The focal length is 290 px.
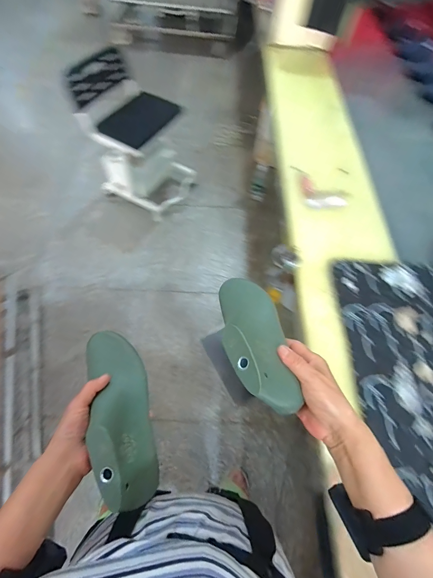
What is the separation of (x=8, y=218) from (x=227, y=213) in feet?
4.04

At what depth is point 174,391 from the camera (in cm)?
132.7

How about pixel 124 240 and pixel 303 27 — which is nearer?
pixel 303 27

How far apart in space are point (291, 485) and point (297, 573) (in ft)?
0.84

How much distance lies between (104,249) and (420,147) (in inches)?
62.85

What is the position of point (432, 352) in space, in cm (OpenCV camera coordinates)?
(46.7, 13.6, 63.6)

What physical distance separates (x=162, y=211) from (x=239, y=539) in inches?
66.79

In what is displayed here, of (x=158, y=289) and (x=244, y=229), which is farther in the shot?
(x=244, y=229)

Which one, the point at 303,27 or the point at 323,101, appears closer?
the point at 323,101

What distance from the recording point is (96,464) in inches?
13.16

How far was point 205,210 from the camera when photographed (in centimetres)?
184.3

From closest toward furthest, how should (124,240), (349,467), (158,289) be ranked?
(349,467) → (158,289) → (124,240)

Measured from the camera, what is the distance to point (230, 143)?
2.38 metres

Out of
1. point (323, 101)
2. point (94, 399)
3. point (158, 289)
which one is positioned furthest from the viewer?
point (158, 289)

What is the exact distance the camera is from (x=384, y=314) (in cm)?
67.3

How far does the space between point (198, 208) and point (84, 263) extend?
75.0 cm

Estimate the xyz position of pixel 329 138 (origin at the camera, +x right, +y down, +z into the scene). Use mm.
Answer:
(373, -495, 971)

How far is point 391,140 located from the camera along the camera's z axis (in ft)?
4.02

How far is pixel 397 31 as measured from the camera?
142.9 cm

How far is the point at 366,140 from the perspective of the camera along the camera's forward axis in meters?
1.27

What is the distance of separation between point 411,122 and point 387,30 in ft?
2.02

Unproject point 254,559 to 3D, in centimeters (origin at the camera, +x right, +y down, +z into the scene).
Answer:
(4.4, 31.8, 34.7)

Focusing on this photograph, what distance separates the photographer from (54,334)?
4.757ft
